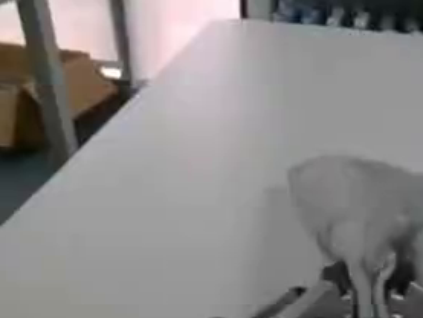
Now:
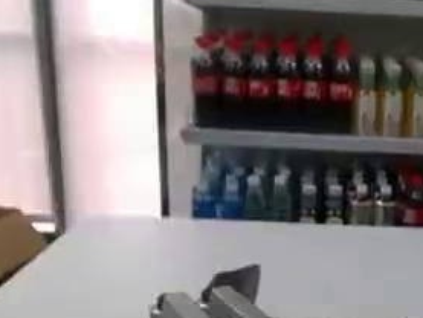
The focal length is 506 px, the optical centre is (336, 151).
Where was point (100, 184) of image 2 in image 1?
[162, 30]
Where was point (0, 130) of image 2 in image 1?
out of view
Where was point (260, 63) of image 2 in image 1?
out of view
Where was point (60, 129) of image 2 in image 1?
out of view
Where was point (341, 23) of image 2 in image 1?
out of view
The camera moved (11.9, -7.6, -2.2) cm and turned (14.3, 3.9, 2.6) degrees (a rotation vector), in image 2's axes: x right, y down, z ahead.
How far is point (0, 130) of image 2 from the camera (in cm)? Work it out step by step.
Match in image 1: out of view, so can't triangulate
Depth: about 200.0 cm
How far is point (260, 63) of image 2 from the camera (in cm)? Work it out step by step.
Match in image 1: out of view, so can't triangulate
Depth: about 132.3 cm
